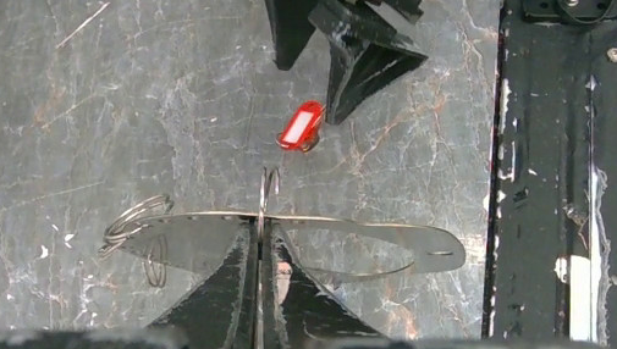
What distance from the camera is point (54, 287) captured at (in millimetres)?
421

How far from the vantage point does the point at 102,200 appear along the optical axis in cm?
44.1

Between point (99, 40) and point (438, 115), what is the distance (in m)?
0.327

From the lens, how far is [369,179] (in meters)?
0.409

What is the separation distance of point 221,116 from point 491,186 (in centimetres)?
22.2

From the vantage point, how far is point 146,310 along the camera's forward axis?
1.321 ft

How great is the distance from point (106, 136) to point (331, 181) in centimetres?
20.8

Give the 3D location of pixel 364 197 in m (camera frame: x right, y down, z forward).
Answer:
(0.042, 0.017, 0.405)

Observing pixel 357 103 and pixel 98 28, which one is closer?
pixel 357 103

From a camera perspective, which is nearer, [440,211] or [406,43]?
[406,43]

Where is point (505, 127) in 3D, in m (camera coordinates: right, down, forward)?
(0.146, -0.035, 0.405)

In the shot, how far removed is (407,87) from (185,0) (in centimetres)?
23.1

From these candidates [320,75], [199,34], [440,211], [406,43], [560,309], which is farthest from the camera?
[199,34]

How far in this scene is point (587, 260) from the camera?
0.364 metres

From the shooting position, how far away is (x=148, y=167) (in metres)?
0.444

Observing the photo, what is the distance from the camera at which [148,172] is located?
1.452ft

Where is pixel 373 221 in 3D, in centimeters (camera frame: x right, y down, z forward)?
(4.7, 3.5, 39.6)

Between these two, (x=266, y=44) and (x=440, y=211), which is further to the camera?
(x=266, y=44)

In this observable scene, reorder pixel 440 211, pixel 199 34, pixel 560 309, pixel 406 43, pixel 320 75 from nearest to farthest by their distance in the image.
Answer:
pixel 406 43, pixel 560 309, pixel 440 211, pixel 320 75, pixel 199 34

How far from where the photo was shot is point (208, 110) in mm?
454

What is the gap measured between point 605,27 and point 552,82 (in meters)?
0.060

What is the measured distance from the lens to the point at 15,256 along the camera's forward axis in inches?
17.17

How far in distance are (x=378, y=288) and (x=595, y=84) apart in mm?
220
